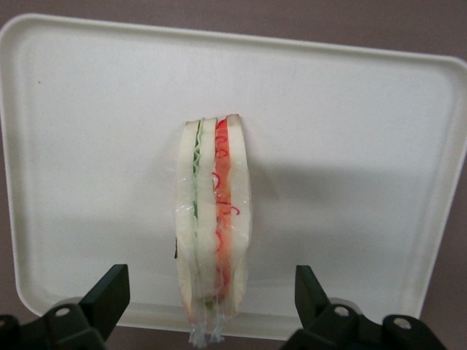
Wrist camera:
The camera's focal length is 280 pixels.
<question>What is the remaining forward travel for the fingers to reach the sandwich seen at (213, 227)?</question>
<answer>1.7 centimeters</answer>
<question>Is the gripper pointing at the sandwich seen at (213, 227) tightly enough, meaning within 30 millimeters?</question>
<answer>Yes</answer>
